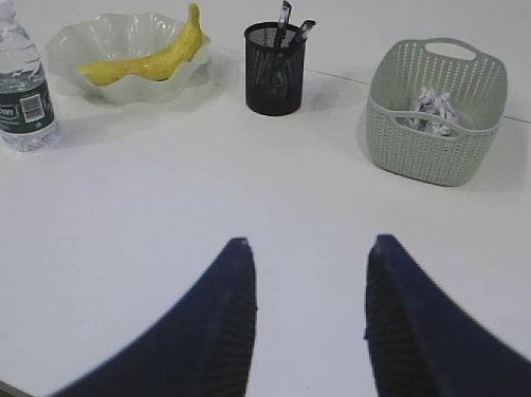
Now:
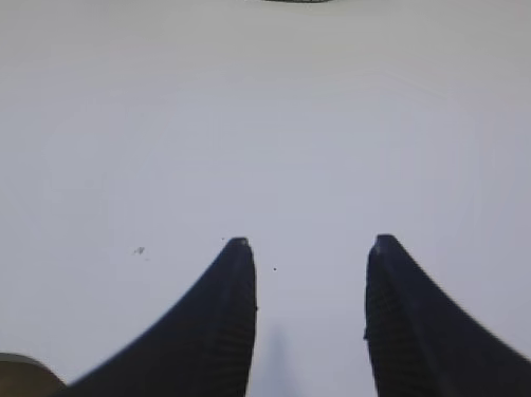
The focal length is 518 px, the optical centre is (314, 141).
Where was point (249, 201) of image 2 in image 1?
[337, 357]
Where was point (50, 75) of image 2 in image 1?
[206, 199]
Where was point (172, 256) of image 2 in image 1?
[260, 389]
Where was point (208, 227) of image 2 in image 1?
[297, 372]
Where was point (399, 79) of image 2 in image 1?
[504, 278]
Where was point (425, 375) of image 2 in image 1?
on the gripper
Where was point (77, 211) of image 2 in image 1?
hidden
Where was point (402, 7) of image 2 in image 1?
[520, 209]
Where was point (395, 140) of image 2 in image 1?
hidden
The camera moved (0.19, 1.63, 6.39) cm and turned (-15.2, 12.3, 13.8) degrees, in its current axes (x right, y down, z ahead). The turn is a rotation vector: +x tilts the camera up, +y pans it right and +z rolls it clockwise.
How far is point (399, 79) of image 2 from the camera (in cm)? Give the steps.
Same point in image 1: (504, 278)
Lens distortion: small
Without the rotation = (504, 278) rotated by (15.2, -12.3, -13.8) degrees = (392, 102)
Disparity in y = 102 - 79 = 23 px
Pixels from centre = 102 - 141 = -39 px
Depth = (focal length · move down - pixels from centre · move ahead) / disparity = (518 · 1.63 - (-39) · 6.39) / 23 = (844.34 - (-249.21)) / 23 = 1093.55 / 23 = 47.5 cm
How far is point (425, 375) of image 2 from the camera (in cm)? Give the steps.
Same point in image 1: it moves with the camera, so can't triangulate
Depth by eye ≈ 6.9 cm
